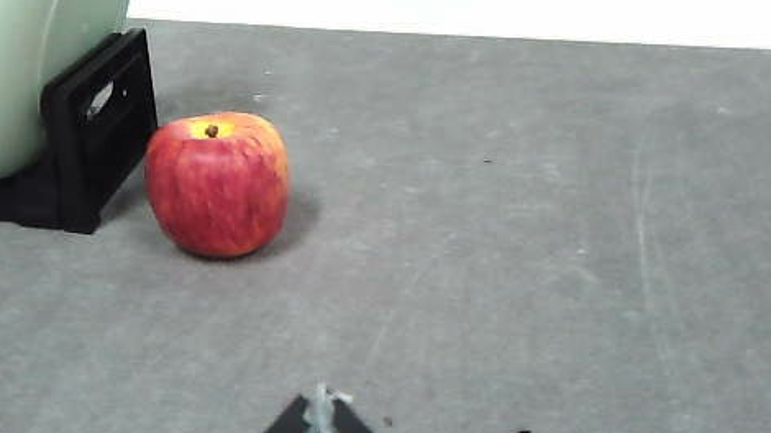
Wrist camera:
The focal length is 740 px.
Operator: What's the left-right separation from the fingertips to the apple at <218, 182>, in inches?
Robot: Left: 2.0 in.
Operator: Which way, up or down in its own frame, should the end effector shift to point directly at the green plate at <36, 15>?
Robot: Up.
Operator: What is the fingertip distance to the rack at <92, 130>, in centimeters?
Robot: 30.9 cm.
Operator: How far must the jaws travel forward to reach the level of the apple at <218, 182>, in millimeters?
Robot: 221 mm.
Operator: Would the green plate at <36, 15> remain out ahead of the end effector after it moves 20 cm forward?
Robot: Yep.
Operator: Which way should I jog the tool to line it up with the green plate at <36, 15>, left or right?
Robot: Left.
